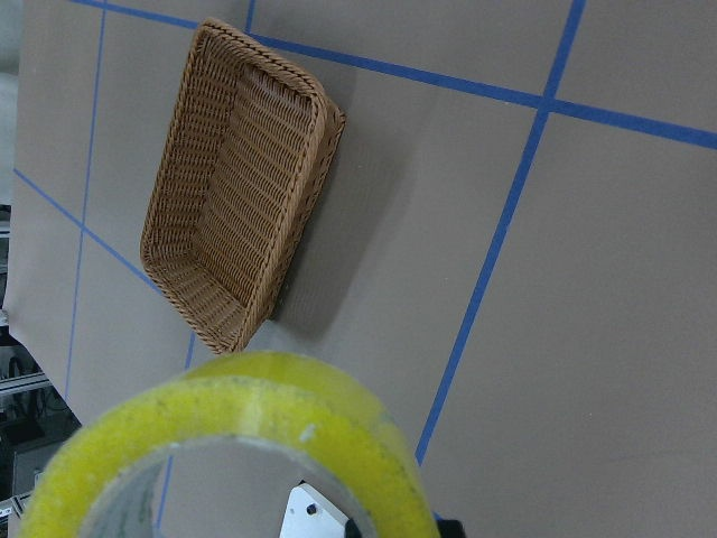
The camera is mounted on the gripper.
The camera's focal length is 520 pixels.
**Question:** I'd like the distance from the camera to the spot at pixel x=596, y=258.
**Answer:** Around 39.4 cm.

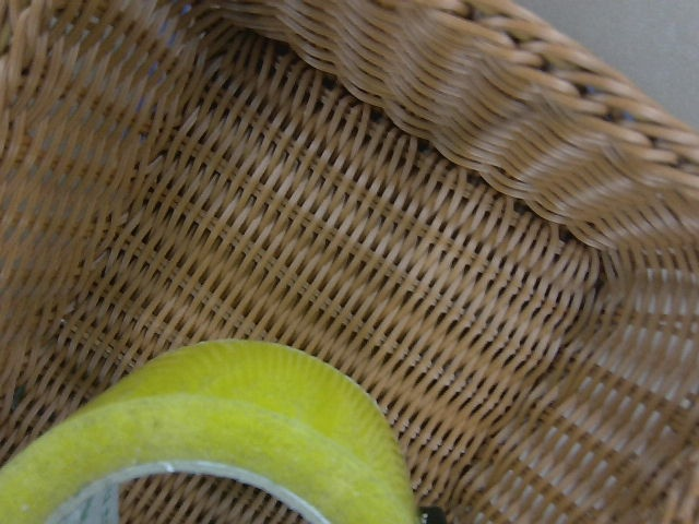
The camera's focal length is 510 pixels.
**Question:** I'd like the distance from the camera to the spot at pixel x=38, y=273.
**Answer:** Around 18.3 cm.

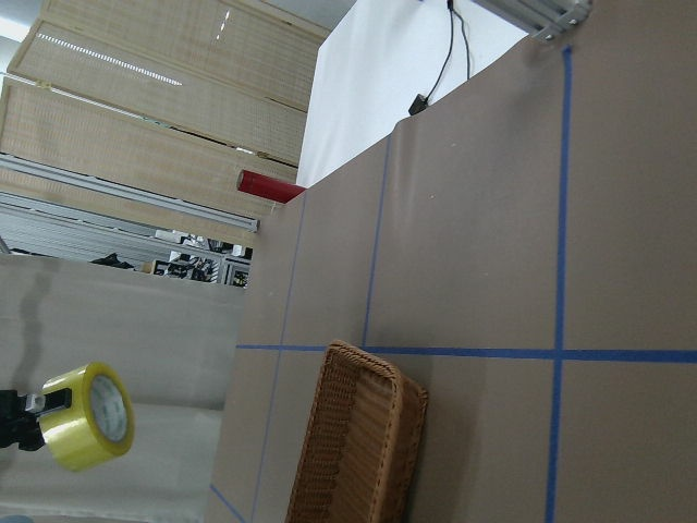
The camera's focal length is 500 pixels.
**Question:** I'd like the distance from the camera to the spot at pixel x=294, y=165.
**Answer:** Around 214.9 cm.

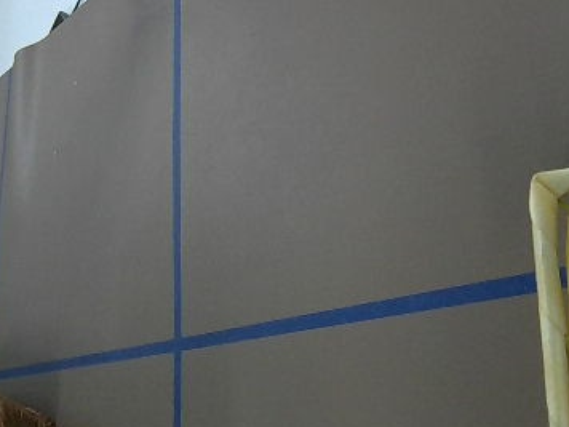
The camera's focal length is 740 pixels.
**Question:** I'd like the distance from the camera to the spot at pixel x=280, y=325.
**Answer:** Around 50.5 cm.

